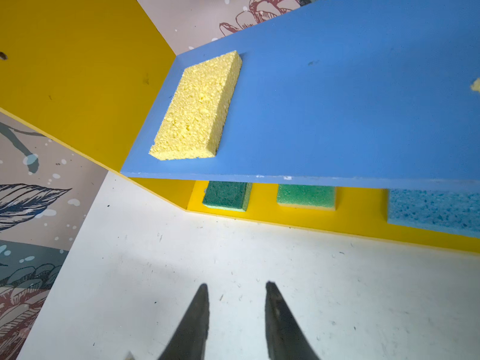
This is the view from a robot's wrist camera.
How far is the blue sponge @ (452, 213) laterally from where the fingertips are?
(A) right: 8 inches (B) left: 8 inches
-> A
Where's the blue board @ (356, 106) relative to the claw, left or right?
(A) left (B) right
-> B
The blue sponge @ (452, 213) — depth?
(A) 4 inches (B) 3 inches (C) 2 inches (D) 7 inches
-> D
What is the projected distance from the fingertips to the blue board @ (356, 106) along the approach direction?
(A) 1 inch (B) 6 inches (C) 3 inches (D) 2 inches
-> C
